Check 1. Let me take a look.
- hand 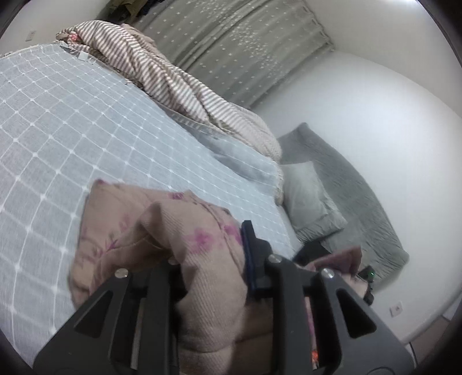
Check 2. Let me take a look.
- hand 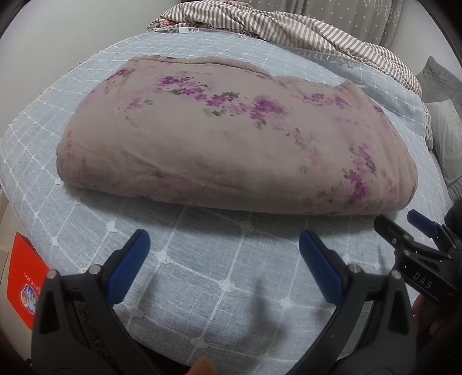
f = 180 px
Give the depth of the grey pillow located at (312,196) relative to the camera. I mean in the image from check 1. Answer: 1.16 m
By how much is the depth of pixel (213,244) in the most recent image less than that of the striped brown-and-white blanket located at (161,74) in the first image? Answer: 0.52 m
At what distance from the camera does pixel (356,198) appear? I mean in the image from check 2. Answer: 0.15 m
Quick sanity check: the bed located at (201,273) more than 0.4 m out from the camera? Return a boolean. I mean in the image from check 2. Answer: False
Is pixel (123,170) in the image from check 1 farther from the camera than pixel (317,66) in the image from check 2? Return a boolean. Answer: False
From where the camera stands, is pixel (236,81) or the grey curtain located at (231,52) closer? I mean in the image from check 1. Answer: The grey curtain located at (231,52)
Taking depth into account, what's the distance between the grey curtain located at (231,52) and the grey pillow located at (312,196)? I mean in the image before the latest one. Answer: 1.94 m
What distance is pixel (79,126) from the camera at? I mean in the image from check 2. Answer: 0.15 m
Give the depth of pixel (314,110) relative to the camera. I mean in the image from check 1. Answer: 1.83 m
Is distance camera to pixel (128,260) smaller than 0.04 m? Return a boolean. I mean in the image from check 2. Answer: False
